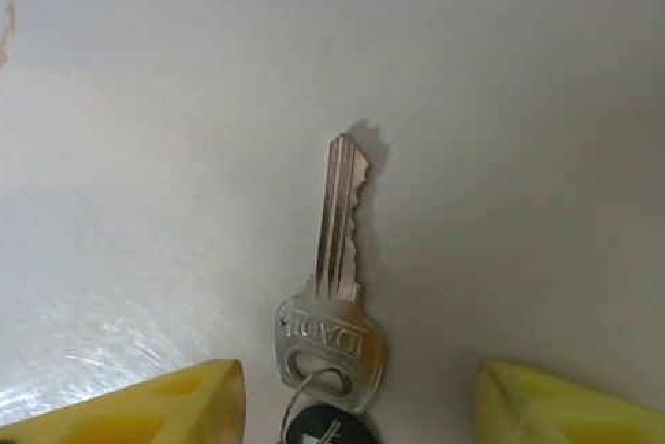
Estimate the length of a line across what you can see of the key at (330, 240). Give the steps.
Real span ≈ 4.9 cm
Opposite edges: (330, 147), (330, 403)
Span in the image = 403 - 147 = 256 px
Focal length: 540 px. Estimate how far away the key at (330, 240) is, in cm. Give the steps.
Distance from the camera = focal length * real span / span in the image = 540 * 4.9 / 256 = 10.3 cm
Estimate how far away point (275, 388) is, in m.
0.112
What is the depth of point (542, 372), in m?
0.085
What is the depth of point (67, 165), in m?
0.136
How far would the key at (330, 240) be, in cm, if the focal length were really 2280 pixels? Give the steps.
Distance from the camera = focal length * real span / span in the image = 2280 * 4.9 / 256 = 43.6 cm
